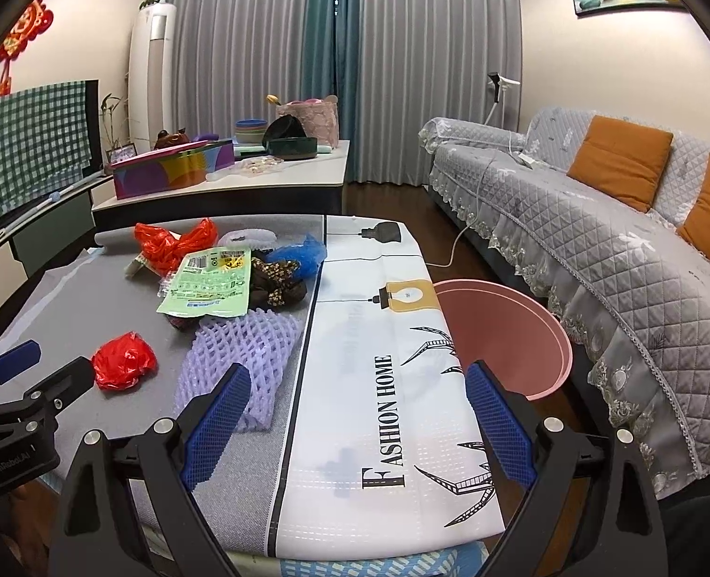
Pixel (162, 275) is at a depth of 323 mm.
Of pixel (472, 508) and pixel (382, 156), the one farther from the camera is pixel (382, 156).
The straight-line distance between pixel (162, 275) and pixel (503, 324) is 543 mm.
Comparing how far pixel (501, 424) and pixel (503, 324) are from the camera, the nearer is pixel (501, 424).
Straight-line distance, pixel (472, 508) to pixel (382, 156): 2352 mm.
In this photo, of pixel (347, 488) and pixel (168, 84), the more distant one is pixel (168, 84).
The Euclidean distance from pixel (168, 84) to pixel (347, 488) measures 2572 mm.
